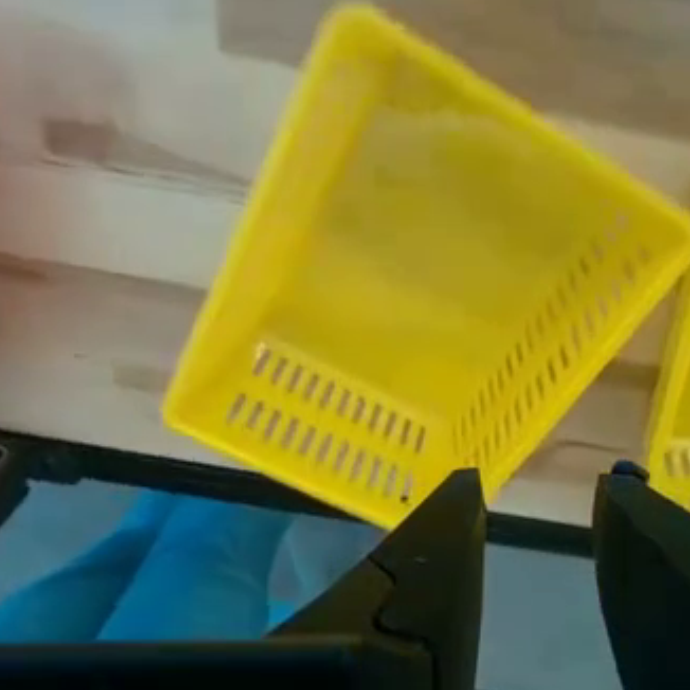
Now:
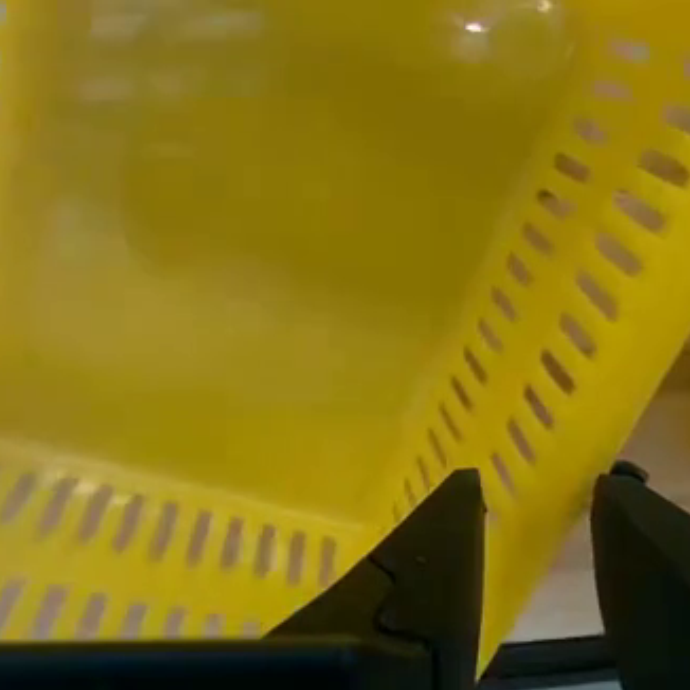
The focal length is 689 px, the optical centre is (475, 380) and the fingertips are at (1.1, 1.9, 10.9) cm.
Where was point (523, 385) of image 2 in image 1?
[536, 372]
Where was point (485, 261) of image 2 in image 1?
[535, 302]
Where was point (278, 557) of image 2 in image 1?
[396, 429]
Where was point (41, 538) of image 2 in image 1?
[288, 392]
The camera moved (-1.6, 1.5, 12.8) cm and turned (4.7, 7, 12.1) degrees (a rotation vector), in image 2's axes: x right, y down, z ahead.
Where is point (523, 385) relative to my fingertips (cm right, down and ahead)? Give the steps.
Same point in image 1: (536, 372)
Lens distortion: small
Corrected for the turn = (536, 372) rotated by (-4.7, -7, -12.1) degrees = (455, 424)
Parallax in x = 455 - 523 = -68 px
Pixels from centre = 455 - 475 = -20 px
Depth = (focal length * move right - pixels from centre * move ahead) / parallax = (689 * (-1.6) - (-20) * 12.8) / (-68) = (-1102.4 - (-256)) / (-68) = -846.4 / (-68) = 12.4 cm
Right of the camera = (x - centre x) * depth / focal length = (523 - 475) * 12.4 / 689 = 0.9 cm
Down from the camera = (y - centre y) * depth / focal length = (385 - 380) * 12.4 / 689 = 0.1 cm
From the fingertips = (right, down, depth) - fingertips = (0.9, 0.1, 12.4) - (1.1, 1.9, 10.9) = (-0.2, -1.8, 1.5) cm
Would the fingertips close on that exact spot? no
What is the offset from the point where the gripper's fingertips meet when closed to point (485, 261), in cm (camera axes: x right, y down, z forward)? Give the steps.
Same point in image 1: (535, 302)
Lens distortion: small
Corrected for the turn = (535, 302) rotated by (-4.7, -7, -12.1) degrees = (440, 357)
Parallax in y = 357 - 261 = 96 px
Pixels from centre = 357 - 380 = -23 px
Depth = (focal length * move down - pixels from centre * move ahead) / parallax = (689 * 1.5 - (-23) * 12.8) / 96 = (1033.5 - (-294.4)) / 96 = 1327.9 / 96 = 13.8 cm
Right of the camera = (x - centre x) * depth / focal length = (485 - 475) * 13.8 / 689 = 0.2 cm
Down from the camera = (y - centre y) * depth / focal length = (261 - 380) * 13.8 / 689 = -2.4 cm
From the fingertips = (right, down, depth) - fingertips = (0.2, -2.4, 13.8) - (1.1, 1.9, 10.9) = (-0.9, -4.3, 2.9) cm
Would the fingertips close on that exact spot? no
